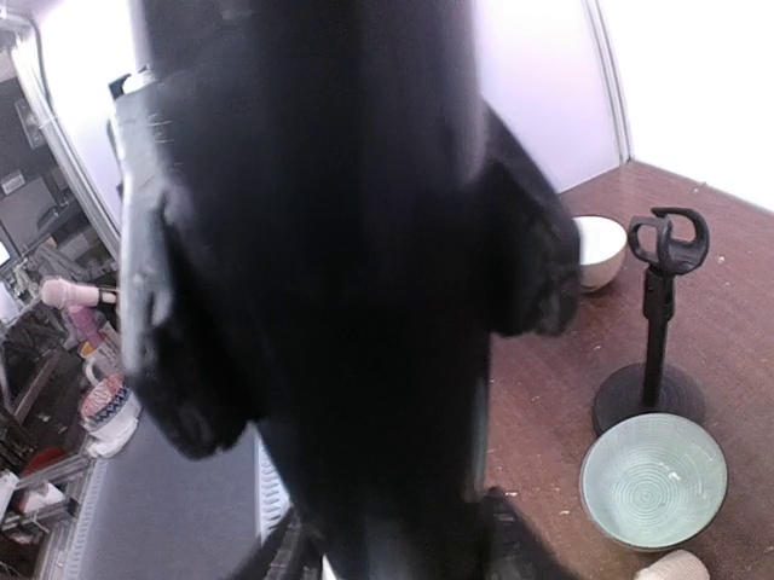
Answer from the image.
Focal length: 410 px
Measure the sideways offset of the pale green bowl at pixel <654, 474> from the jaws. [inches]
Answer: right 8.1
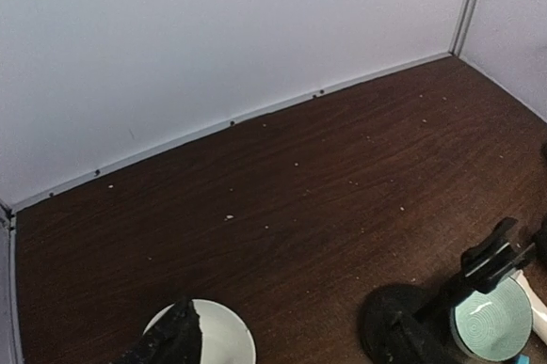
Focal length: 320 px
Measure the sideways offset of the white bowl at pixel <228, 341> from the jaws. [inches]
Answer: left 2.4
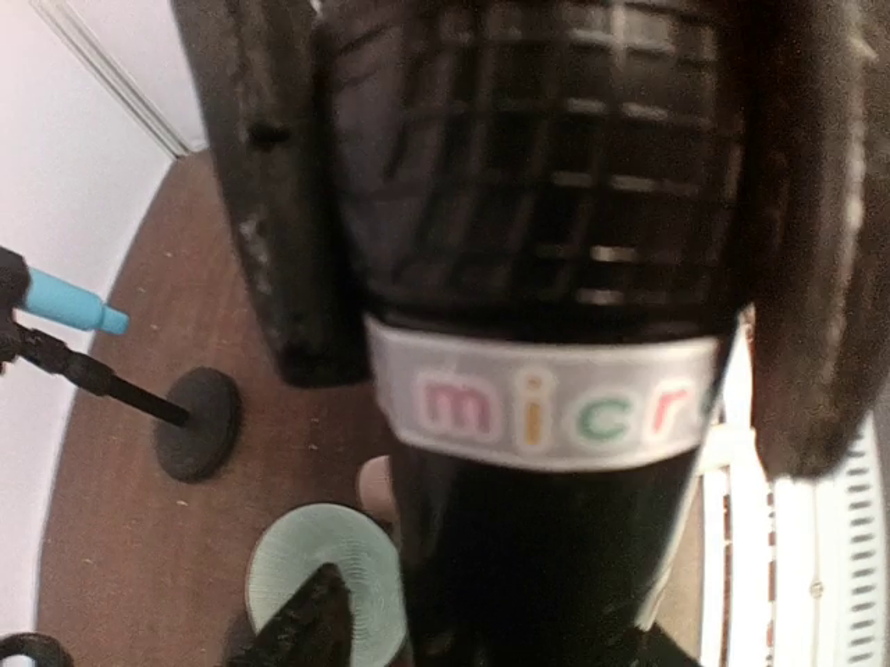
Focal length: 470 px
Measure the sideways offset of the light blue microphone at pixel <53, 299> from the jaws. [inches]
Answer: left 11.6
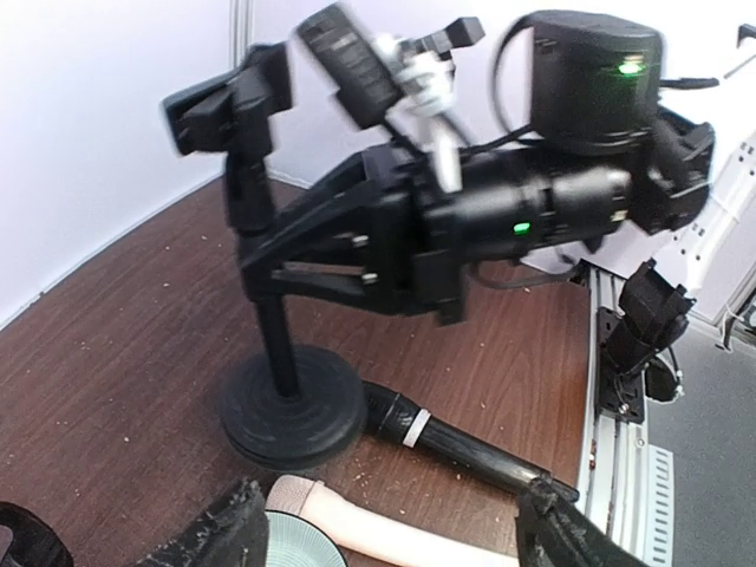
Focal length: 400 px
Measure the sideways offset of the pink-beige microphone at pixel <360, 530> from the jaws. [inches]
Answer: left 0.9
